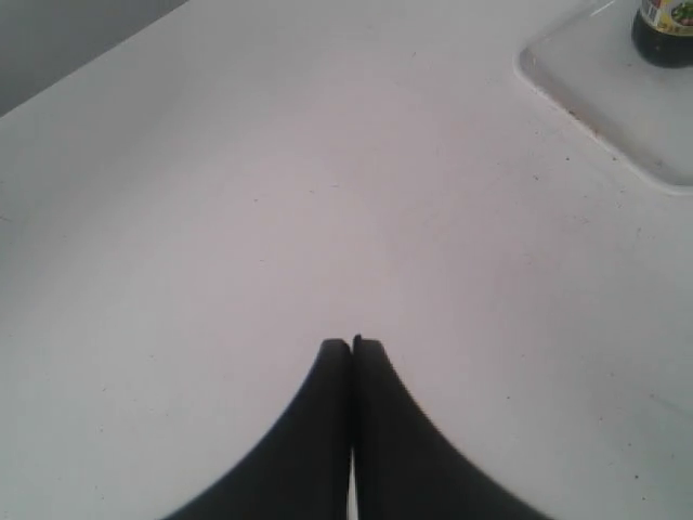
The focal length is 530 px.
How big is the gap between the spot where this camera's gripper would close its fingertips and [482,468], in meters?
0.241

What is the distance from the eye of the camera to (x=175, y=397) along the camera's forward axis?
0.394 meters

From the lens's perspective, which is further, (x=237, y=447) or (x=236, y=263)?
(x=236, y=263)

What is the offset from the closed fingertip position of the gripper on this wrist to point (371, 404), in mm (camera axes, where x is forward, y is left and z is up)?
(-31, -3, 4)

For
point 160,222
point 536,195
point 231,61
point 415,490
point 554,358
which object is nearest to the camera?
point 415,490

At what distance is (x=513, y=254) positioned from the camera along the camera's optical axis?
0.383 meters

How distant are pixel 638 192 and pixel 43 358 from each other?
476 millimetres

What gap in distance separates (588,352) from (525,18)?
1.024ft

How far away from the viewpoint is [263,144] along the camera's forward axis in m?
0.497

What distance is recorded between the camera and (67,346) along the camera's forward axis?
1.443 feet

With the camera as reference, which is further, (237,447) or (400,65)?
(400,65)

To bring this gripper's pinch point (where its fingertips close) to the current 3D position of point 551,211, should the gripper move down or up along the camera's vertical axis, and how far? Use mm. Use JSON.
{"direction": "up", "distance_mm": 50}

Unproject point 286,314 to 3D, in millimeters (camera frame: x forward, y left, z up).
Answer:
(405, 44, -60)

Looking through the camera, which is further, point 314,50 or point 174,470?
point 314,50

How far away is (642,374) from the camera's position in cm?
32.3

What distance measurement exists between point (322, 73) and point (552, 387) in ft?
1.153

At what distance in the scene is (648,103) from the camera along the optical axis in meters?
0.415

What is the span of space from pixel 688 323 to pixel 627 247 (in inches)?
2.37

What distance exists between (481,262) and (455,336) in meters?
0.059

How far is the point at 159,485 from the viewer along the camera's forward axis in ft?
1.197

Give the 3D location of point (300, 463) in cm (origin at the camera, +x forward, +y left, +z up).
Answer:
(7.1, 0.6, -3.0)

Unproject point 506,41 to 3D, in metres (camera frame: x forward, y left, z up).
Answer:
(0.485, -0.146, 0.175)

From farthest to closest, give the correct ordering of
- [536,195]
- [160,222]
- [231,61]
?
[231,61] → [160,222] → [536,195]

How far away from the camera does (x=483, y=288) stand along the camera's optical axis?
37.7 centimetres

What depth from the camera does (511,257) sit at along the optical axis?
0.382 metres

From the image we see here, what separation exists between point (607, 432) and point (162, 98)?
0.495 meters

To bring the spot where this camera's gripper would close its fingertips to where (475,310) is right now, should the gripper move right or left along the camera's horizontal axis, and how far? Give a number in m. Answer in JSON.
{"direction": "right", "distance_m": 0.089}
